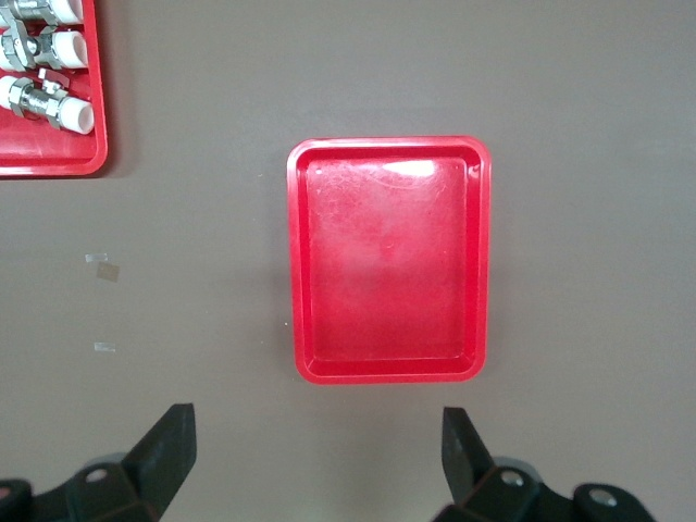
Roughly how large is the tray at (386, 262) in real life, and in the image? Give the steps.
Actual size ~ 33.2 cm
Edge pixels: (388, 137), (393, 383)
Apparent size = sqrt((393 - 388)**2 + (383 - 137)**2) = 246 px
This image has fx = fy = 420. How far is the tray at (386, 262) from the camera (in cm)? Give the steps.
Depth = focal length * actual size / apparent size = 420 * 33.2 / 246 = 56.7 cm
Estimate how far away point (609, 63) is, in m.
0.55
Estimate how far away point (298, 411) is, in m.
0.63
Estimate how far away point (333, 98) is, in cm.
55.7
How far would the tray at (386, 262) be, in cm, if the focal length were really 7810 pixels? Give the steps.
Depth = focal length * actual size / apparent size = 7810 * 33.2 / 246 = 1054.0 cm
